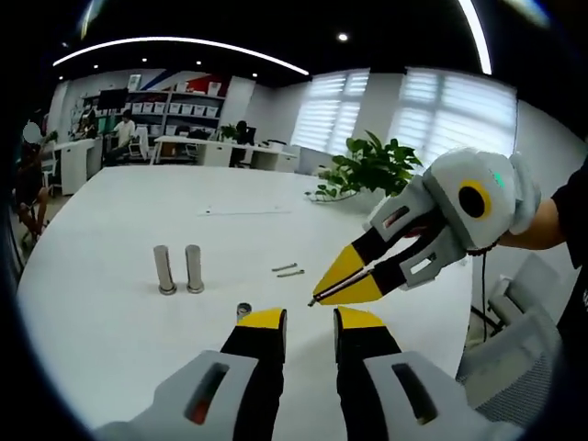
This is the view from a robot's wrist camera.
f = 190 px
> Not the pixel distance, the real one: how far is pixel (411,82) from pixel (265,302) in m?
3.26 m
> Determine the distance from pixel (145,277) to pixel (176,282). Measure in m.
0.05 m
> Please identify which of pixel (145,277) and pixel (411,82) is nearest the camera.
pixel (145,277)
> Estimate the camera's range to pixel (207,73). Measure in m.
3.46 m
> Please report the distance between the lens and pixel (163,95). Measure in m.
2.99 m
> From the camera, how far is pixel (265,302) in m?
0.25 m
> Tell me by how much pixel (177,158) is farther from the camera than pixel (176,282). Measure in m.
3.26 m
